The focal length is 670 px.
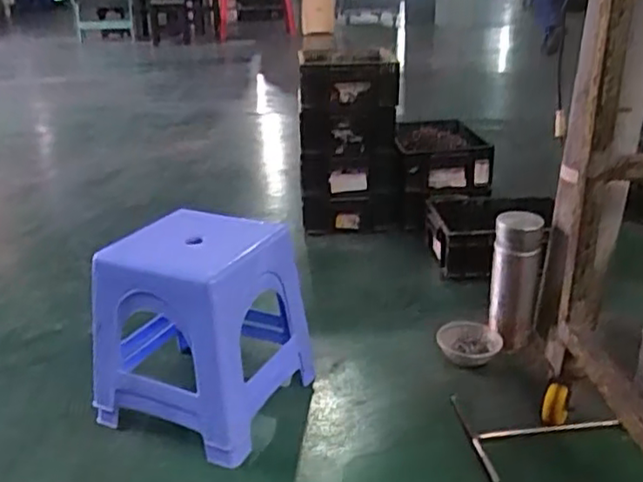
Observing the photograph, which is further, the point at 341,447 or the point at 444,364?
the point at 444,364

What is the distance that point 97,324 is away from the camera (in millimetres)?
1012

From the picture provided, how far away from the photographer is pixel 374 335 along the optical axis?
52.05 inches

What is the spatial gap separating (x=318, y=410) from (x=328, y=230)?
2.857 feet

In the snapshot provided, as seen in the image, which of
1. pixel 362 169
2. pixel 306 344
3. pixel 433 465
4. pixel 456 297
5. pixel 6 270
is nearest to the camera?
pixel 433 465

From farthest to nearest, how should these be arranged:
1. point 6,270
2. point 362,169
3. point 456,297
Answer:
1. point 362,169
2. point 6,270
3. point 456,297

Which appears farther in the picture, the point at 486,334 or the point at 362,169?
the point at 362,169

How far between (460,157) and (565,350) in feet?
3.262

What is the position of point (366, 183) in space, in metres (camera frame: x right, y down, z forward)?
(0.127, -0.162, 1.869)

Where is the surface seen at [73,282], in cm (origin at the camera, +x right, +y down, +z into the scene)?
(-57.7, 9.6, 156.3)

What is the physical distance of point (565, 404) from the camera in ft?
3.463

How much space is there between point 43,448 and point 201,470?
10.42 inches

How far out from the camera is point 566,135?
122.5cm

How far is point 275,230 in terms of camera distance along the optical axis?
107.5cm

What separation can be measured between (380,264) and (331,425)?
28.68 inches

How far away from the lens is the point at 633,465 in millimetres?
936

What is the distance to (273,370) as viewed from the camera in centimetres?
109.0

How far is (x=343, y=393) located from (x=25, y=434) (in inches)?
20.23

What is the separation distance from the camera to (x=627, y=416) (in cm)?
82.0

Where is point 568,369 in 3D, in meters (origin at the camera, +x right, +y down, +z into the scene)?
(0.390, 0.202, 1.046)

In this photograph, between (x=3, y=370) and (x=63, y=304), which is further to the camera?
(x=63, y=304)

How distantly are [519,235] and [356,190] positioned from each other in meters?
0.722

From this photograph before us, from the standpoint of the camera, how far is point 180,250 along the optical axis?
3.236ft
